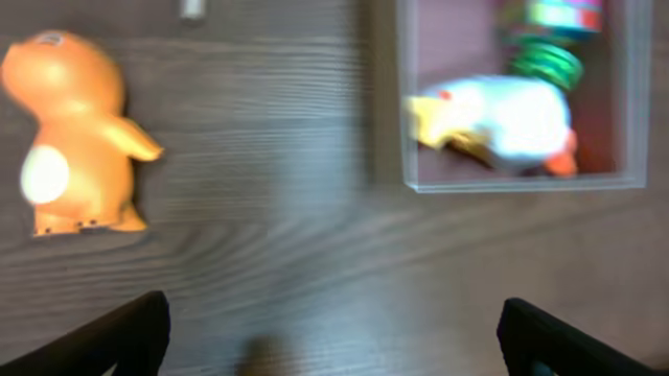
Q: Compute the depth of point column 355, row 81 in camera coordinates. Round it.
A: 0.32 meters
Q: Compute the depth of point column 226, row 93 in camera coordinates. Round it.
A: 0.30 meters
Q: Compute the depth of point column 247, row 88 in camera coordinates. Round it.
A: 0.30 meters
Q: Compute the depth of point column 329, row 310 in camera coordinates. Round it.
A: 0.31 meters
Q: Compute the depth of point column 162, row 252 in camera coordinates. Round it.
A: 0.29 meters
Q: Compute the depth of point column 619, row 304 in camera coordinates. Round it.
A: 0.37 meters
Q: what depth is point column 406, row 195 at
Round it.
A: 0.33 meters
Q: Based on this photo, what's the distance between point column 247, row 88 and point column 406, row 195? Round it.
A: 0.18 meters
